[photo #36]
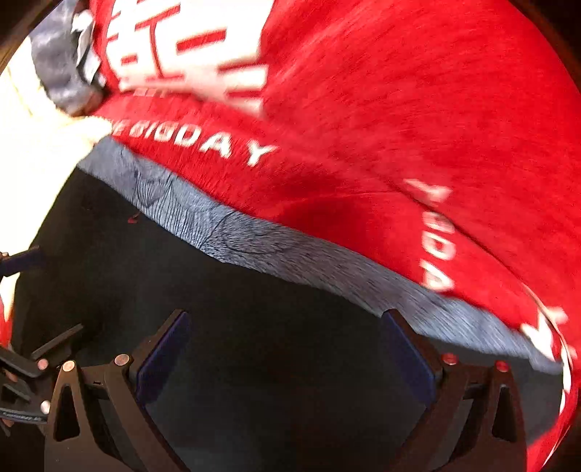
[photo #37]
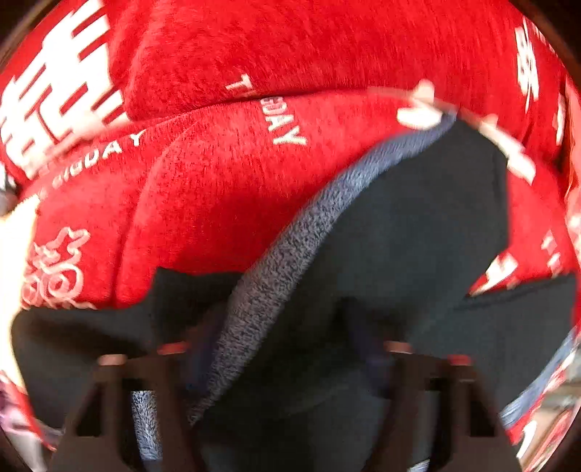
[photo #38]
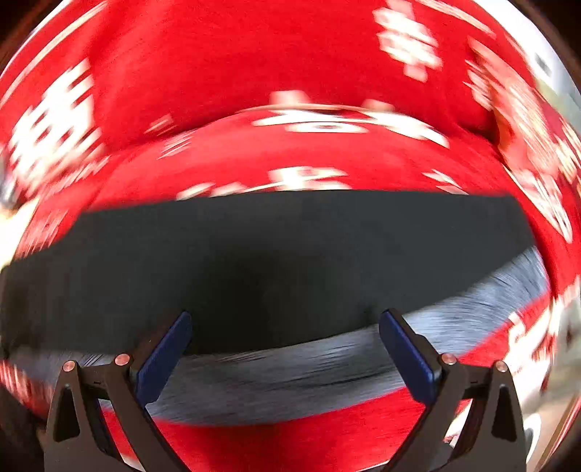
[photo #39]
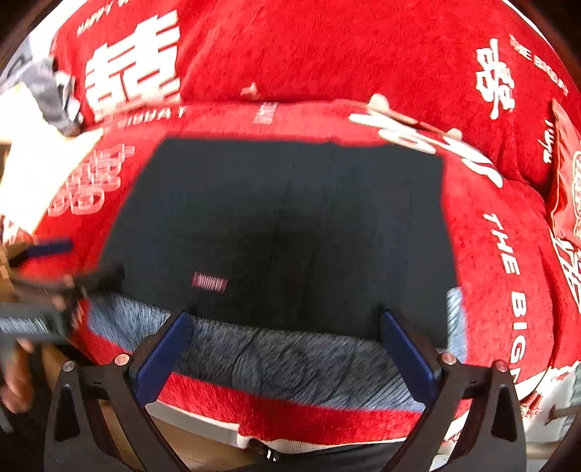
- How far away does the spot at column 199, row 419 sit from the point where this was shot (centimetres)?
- about 15.4 cm
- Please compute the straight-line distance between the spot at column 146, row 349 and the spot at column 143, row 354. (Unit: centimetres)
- about 0.4 cm
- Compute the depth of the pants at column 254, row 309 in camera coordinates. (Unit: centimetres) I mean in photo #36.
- about 15.7 cm
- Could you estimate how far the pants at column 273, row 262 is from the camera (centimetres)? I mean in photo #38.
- about 15.0 cm
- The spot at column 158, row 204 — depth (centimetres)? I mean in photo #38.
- about 18.2 cm
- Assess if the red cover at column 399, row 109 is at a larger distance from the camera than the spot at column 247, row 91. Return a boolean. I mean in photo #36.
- false
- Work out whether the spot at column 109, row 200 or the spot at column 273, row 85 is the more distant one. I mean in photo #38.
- the spot at column 273, row 85
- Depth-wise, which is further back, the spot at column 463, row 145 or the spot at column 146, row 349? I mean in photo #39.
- the spot at column 463, row 145
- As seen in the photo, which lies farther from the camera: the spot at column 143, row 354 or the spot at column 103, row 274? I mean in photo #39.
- the spot at column 103, row 274
